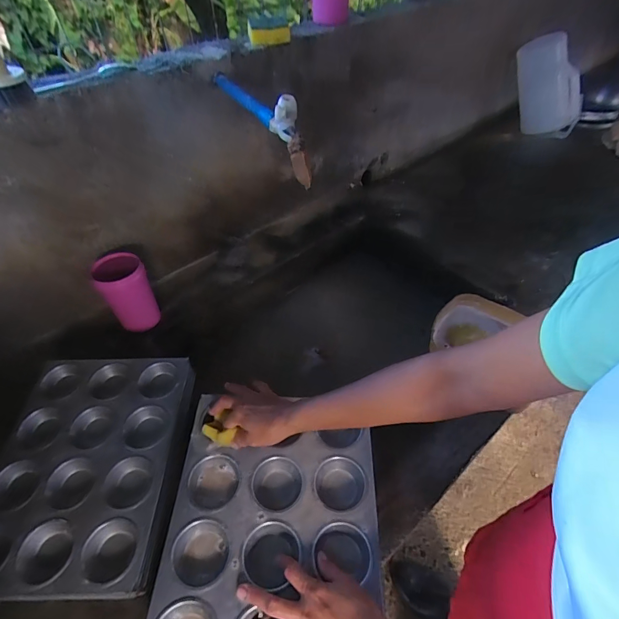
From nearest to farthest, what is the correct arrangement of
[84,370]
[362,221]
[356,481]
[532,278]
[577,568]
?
[577,568], [356,481], [84,370], [532,278], [362,221]

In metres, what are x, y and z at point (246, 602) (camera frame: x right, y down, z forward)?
(-0.070, 0.325, 0.409)

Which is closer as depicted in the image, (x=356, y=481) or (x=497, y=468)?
(x=356, y=481)

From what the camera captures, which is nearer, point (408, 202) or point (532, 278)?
point (532, 278)

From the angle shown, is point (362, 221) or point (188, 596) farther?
point (362, 221)

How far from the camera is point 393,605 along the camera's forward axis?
1.019m

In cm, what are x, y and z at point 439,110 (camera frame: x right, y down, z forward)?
(40.8, -62.1, 115.4)

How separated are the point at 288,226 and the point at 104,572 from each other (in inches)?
31.37

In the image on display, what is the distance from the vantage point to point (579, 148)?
1.288 metres

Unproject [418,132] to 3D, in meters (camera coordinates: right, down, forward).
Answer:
(0.349, -0.565, 1.177)

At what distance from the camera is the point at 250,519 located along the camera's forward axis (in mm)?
468

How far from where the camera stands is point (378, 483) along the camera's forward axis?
54.7 cm

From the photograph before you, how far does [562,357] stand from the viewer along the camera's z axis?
260 mm

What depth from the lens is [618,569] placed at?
203 millimetres

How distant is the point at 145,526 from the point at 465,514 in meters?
1.070

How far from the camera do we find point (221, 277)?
2.794 ft

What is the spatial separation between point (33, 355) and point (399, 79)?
1077 millimetres

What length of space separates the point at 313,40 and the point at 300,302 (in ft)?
1.850

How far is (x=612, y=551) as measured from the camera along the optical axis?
0.208m

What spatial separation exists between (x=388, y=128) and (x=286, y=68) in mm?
435

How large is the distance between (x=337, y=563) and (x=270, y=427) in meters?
0.179

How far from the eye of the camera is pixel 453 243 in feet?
3.046

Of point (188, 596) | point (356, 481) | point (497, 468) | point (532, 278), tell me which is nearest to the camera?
point (188, 596)
